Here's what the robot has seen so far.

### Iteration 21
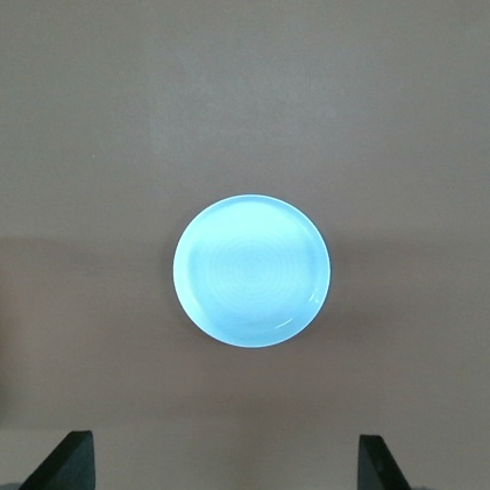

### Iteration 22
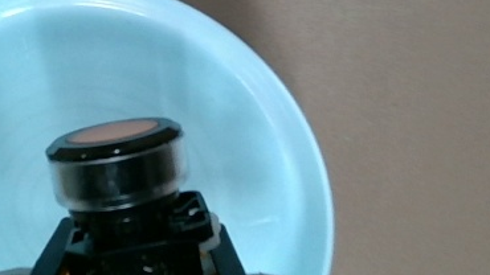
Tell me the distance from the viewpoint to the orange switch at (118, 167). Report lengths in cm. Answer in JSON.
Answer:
{"value_cm": 12.5}
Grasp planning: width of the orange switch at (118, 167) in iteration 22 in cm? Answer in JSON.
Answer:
{"value_cm": 3.4}
